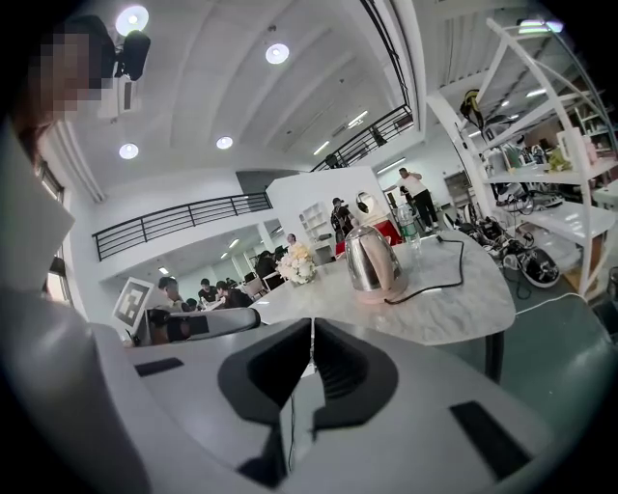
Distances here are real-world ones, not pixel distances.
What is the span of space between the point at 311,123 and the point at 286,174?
8.939 ft

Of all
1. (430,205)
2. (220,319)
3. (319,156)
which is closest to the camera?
(220,319)

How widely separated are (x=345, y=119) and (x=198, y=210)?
7545 mm

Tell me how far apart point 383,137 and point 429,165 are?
1833mm

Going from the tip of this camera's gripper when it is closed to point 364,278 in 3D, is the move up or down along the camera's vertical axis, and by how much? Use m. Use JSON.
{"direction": "down", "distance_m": 0.034}

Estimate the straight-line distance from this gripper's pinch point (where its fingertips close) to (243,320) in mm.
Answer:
87

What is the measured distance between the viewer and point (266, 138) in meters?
5.58

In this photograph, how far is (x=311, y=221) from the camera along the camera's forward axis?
472.3 cm

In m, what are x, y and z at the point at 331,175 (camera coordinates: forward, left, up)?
(3.926, -0.566, 2.070)

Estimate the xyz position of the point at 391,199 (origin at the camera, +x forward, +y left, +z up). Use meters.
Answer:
(4.400, -2.659, 1.598)

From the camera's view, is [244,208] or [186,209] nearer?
[186,209]

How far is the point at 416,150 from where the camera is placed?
3.82 metres

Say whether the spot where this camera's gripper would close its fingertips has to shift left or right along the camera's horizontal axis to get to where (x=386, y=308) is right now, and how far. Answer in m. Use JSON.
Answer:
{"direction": "right", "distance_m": 0.195}

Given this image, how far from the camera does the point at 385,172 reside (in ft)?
15.63

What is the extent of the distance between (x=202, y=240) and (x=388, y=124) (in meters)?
7.28

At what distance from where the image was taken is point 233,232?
4738mm

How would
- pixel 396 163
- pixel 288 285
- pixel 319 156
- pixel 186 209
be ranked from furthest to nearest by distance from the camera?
pixel 319 156 → pixel 396 163 → pixel 186 209 → pixel 288 285

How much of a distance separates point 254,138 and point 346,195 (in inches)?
198.12

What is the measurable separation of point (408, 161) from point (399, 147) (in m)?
0.89

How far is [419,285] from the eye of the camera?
343 mm

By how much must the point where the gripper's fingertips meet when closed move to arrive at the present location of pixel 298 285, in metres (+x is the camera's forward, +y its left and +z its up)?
(0.781, 0.075, -0.185)

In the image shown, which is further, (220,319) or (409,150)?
(409,150)

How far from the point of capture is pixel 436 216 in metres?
2.83

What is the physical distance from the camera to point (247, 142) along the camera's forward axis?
532.9cm

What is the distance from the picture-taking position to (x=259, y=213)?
17.654ft

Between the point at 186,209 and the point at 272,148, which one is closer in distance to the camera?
the point at 186,209

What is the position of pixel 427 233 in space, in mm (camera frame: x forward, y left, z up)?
(2825, -2639, 319)
